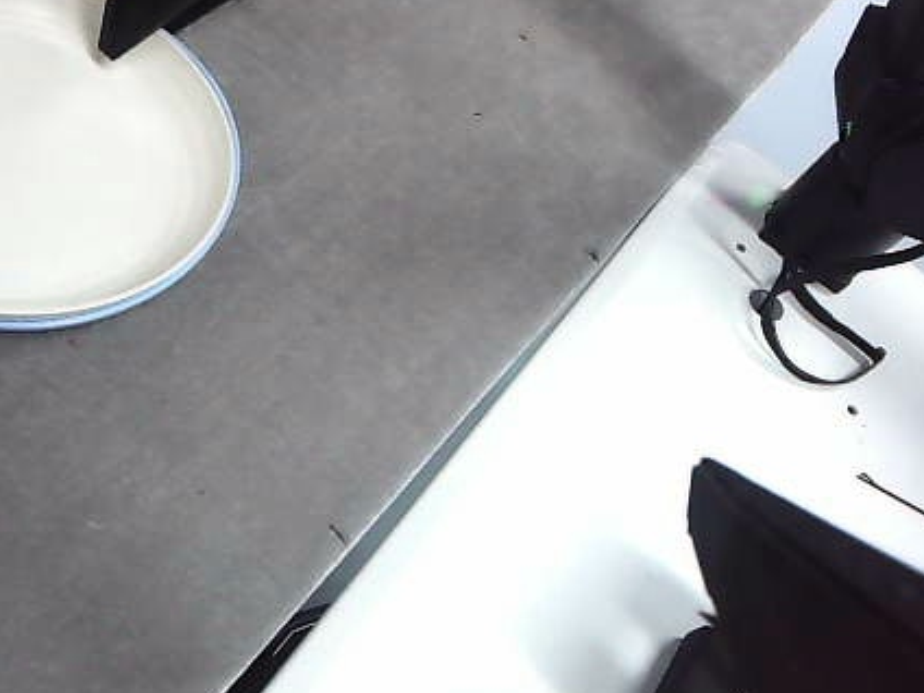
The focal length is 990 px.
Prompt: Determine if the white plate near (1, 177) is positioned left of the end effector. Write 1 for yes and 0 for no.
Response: 1

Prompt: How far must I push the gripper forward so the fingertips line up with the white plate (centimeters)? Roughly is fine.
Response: 35

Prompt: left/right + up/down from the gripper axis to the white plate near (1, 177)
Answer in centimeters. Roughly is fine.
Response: left 15 and down 6

